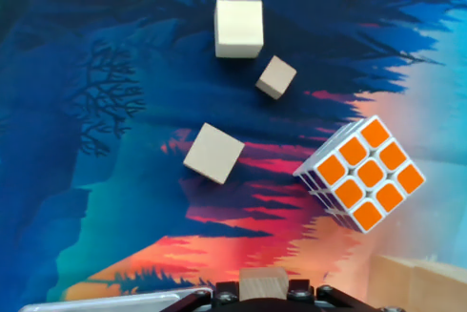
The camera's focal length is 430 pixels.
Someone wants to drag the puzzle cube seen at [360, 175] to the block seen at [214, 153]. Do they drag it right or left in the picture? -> left
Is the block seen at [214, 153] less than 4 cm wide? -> yes
